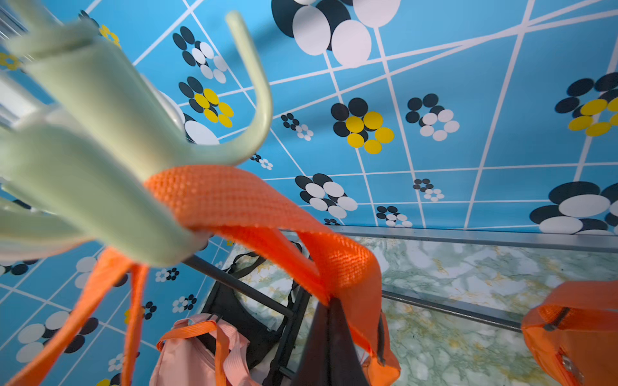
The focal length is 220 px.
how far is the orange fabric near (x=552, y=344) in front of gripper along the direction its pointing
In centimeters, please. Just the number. 5.9
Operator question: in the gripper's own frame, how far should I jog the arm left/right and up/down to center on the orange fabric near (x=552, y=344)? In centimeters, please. right: 21.6; down: 12.5
